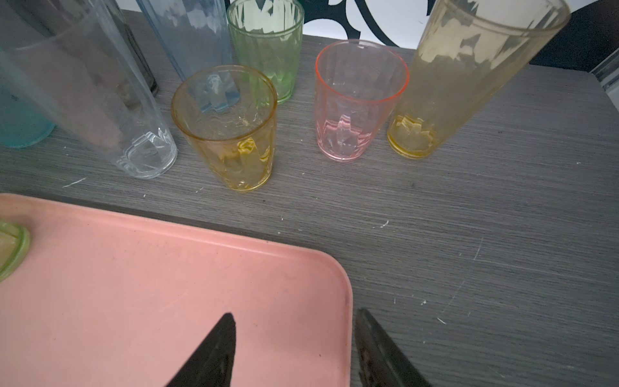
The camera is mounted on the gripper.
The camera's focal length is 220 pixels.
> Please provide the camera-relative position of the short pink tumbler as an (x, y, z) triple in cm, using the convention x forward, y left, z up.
(18.1, -3.9, 7.6)
